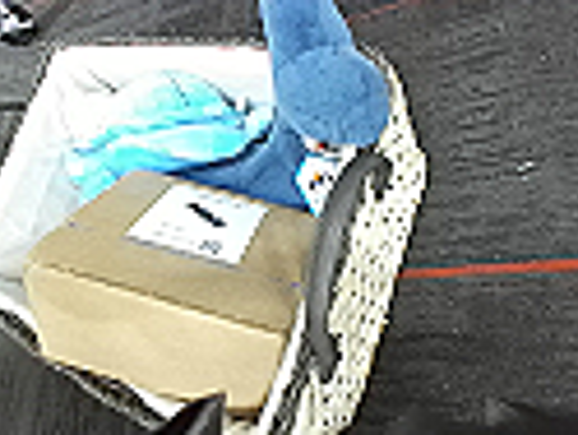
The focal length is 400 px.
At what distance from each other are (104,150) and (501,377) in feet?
1.301

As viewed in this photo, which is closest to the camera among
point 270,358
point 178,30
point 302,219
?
point 270,358

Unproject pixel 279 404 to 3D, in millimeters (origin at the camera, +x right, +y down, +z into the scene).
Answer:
(-5, 102, 220)

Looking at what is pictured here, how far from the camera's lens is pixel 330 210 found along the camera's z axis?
8.19 inches

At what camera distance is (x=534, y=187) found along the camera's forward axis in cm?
36.6

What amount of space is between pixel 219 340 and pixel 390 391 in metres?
0.211

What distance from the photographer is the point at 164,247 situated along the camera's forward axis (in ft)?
0.870

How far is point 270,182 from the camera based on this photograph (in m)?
0.329

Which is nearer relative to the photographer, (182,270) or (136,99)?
(182,270)

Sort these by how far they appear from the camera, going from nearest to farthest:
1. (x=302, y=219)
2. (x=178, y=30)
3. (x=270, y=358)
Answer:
(x=270, y=358), (x=302, y=219), (x=178, y=30)

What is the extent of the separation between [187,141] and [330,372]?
20.3cm

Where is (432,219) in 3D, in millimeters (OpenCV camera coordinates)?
(140, 2, 394)

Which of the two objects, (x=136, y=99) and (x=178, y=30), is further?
(x=178, y=30)

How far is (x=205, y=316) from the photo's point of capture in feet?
0.727

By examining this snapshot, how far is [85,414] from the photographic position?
48.8cm

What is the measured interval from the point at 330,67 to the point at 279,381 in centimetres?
17.4

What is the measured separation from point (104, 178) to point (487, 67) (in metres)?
0.397

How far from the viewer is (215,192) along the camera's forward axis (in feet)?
1.100

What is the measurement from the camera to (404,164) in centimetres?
33.5

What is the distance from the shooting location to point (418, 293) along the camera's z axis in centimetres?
37.9

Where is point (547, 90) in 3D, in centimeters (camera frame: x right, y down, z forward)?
(24.8, -12.2, 38.6)

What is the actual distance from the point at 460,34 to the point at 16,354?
702mm
